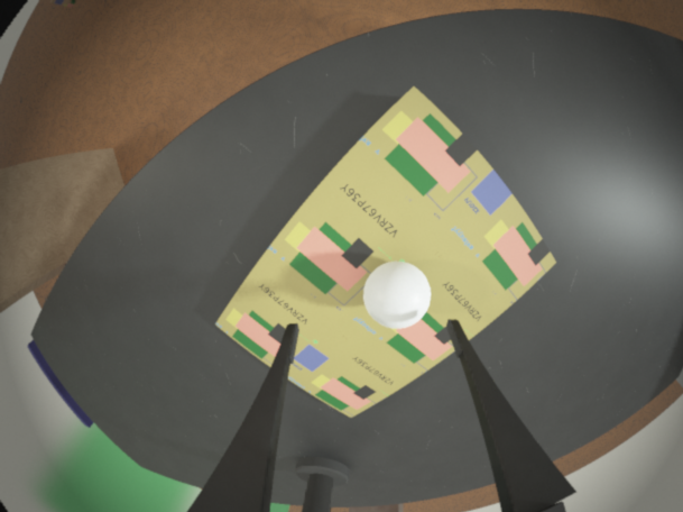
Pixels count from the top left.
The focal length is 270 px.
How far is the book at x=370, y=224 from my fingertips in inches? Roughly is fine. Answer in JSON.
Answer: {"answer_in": 3}
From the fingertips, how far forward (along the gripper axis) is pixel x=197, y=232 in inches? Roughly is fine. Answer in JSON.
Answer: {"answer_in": 4}
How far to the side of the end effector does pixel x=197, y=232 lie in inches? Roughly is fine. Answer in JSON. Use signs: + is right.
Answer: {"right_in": -6}
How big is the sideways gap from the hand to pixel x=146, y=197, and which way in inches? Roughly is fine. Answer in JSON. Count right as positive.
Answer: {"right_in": -8}
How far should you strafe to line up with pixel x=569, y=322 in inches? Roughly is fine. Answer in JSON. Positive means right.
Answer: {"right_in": 9}
